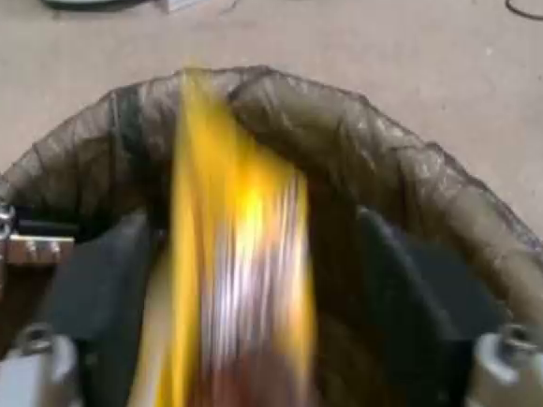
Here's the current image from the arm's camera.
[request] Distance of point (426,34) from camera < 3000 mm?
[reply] Yes.
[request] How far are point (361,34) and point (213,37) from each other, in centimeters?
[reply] 39.6 cm.
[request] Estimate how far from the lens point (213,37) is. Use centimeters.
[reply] 128.4 cm.
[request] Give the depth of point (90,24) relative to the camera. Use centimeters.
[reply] 136.6 cm.
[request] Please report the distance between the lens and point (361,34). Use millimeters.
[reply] 1267 mm.
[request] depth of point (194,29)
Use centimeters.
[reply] 131.4 cm.
